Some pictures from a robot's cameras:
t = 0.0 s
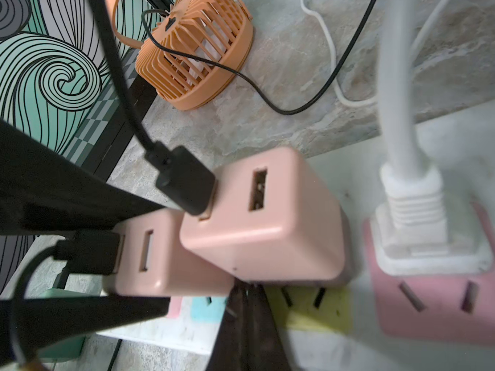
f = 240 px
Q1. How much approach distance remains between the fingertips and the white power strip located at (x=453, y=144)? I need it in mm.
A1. 20mm.

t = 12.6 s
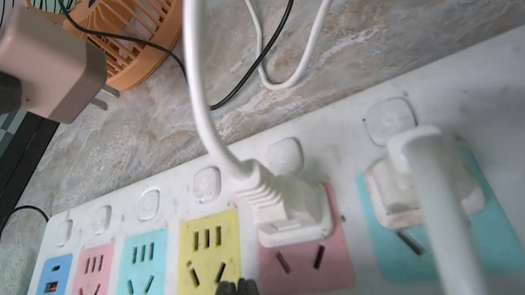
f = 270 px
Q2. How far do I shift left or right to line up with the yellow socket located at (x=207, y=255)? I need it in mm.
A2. 11mm left.

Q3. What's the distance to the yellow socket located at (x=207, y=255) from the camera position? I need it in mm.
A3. 124mm.

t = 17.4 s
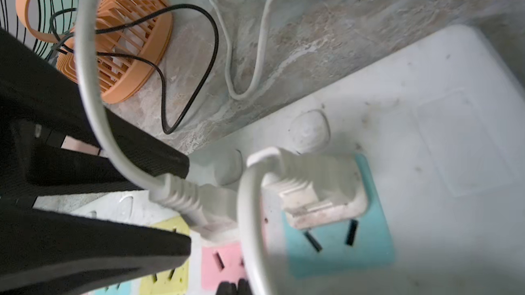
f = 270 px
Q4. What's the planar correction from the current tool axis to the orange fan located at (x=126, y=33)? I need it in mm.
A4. 112mm left, then 53mm up.

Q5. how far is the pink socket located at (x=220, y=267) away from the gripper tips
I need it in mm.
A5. 19mm.

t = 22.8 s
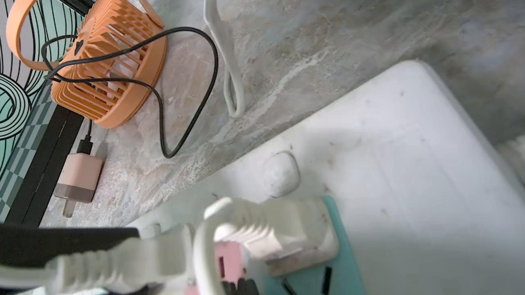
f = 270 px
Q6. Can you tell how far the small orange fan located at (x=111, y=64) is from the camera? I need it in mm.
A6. 277mm.

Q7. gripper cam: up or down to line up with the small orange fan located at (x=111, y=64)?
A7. Up.

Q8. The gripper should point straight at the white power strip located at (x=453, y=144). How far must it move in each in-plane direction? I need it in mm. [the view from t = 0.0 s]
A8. 76mm right, then 53mm up.

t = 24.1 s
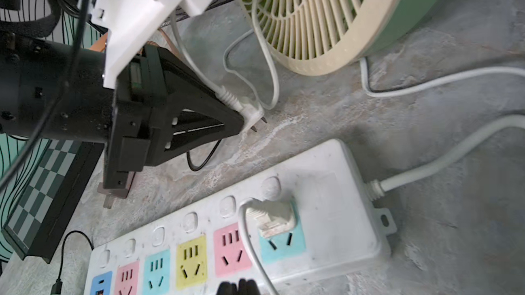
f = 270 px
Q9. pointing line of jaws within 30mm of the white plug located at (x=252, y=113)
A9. Yes.

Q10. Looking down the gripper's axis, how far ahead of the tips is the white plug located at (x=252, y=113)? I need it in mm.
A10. 166mm.

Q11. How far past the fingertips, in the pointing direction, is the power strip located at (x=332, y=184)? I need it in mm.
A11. 90mm.

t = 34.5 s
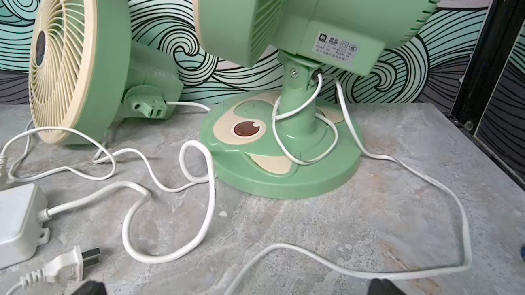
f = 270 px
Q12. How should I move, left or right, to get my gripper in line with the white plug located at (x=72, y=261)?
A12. Left.

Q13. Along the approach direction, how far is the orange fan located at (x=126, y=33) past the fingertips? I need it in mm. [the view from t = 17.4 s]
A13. 238mm.

